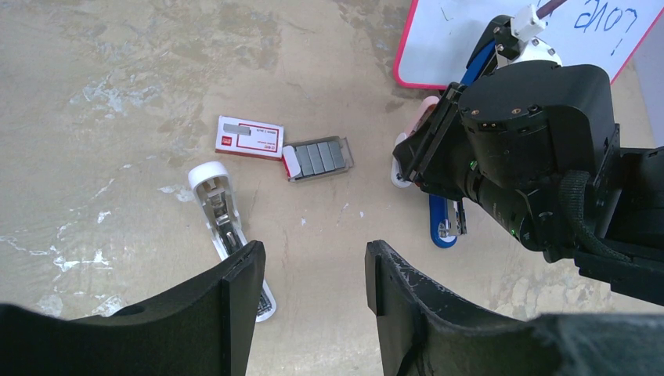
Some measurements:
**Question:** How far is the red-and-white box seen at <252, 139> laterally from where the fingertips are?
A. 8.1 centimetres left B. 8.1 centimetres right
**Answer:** A

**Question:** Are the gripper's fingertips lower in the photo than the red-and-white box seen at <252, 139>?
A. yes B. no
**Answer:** A

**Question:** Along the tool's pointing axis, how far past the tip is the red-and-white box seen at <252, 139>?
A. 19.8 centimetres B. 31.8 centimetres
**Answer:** A

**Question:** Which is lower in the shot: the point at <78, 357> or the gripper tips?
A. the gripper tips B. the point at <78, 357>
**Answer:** B

